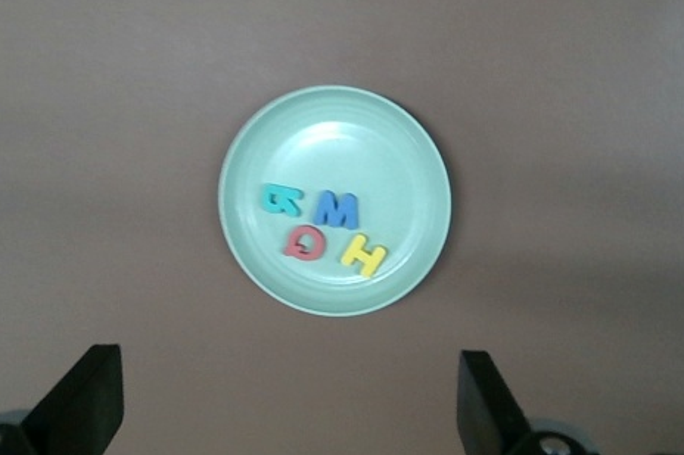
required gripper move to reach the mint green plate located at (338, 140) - 1.9 cm to the right, 5.1 cm up, 34.6 cm forward
